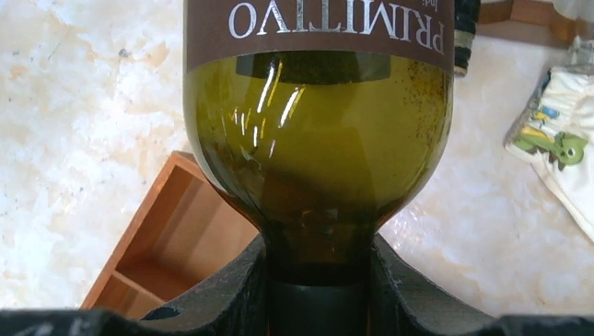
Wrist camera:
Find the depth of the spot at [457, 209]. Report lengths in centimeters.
~28.8 centimeters
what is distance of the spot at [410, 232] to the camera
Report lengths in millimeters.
~293 millimeters
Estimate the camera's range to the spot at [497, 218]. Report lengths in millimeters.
~284 millimeters
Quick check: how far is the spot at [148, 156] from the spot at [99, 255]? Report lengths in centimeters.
~8.7 centimeters
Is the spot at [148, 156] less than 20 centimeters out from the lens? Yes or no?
No
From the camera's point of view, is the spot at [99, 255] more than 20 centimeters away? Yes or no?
Yes
